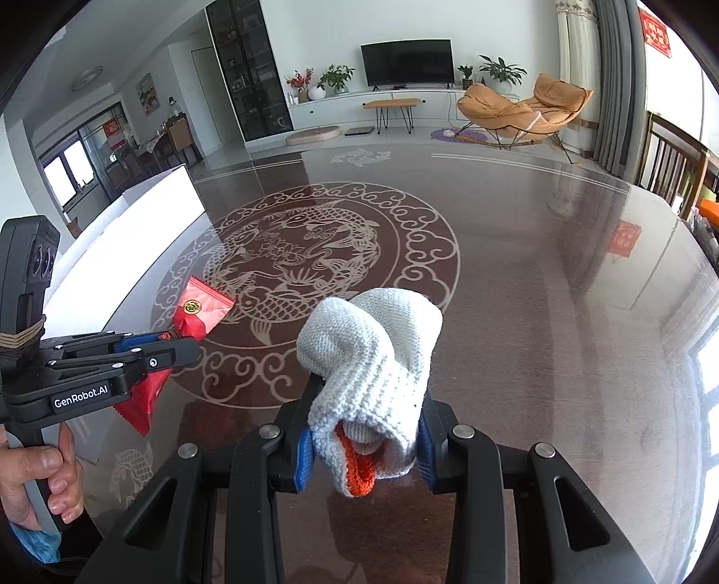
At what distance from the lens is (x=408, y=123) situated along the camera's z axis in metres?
2.176

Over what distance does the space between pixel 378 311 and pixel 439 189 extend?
0.934 feet

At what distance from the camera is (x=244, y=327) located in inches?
8.72

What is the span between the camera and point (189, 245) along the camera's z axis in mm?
351

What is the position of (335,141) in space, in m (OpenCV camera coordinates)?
(-0.272, -1.495, 2.196)

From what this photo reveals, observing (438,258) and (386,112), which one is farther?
(386,112)

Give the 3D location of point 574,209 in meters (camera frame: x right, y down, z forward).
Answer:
(0.277, -0.126, 0.269)

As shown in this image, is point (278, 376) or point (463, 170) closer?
point (278, 376)

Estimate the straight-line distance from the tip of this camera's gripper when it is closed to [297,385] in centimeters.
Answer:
7.2

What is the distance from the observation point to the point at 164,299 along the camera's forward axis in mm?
275

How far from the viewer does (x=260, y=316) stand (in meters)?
0.228

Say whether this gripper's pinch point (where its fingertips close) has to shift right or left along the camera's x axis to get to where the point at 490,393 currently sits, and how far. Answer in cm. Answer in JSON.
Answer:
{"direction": "right", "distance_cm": 7.8}

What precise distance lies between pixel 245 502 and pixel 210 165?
3904 mm

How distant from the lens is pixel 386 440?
0.267ft

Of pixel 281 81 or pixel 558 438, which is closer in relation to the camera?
pixel 558 438

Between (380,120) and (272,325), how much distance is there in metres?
2.736

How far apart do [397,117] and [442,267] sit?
2.641 metres

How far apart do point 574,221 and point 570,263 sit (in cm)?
9.5

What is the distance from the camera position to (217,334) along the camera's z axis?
0.221 m

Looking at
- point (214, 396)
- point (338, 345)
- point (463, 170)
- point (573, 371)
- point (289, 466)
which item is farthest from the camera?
point (463, 170)

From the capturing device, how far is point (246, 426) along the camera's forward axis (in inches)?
6.39

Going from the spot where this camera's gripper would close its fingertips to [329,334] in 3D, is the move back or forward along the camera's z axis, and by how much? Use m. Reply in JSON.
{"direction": "back", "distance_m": 0.033}

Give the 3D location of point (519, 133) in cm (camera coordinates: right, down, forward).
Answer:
(87.0, -96.2, 114.1)

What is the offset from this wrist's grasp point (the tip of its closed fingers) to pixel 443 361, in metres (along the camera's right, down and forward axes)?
(0.051, 0.001, 0.045)

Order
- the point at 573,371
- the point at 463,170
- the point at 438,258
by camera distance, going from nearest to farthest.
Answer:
the point at 573,371, the point at 438,258, the point at 463,170

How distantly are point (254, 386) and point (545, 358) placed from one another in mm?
210

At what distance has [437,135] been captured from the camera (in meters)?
1.914
